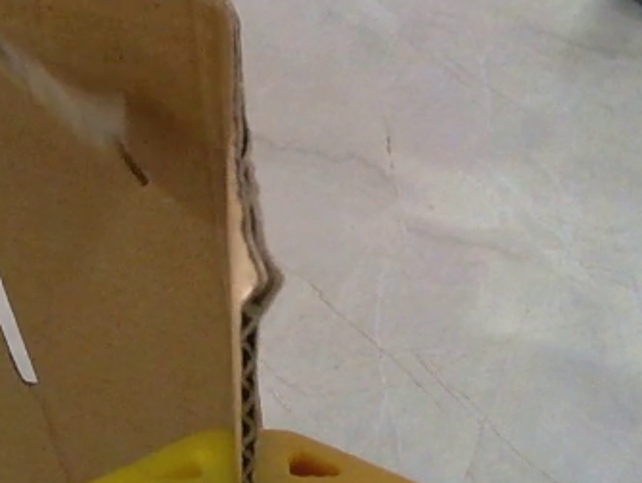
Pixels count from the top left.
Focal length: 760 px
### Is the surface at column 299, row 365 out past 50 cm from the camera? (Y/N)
N

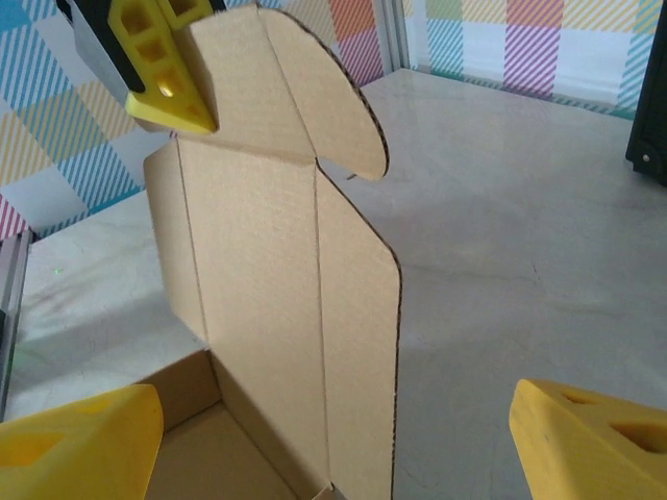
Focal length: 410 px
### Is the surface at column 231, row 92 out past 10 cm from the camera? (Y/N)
Y

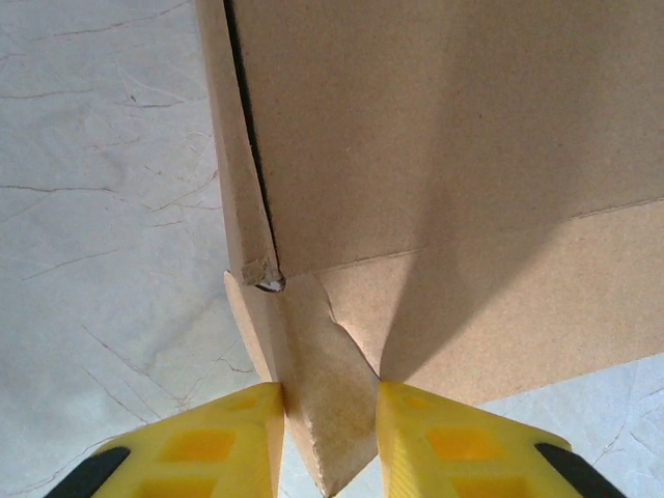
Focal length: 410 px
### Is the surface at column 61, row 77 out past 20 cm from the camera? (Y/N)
N

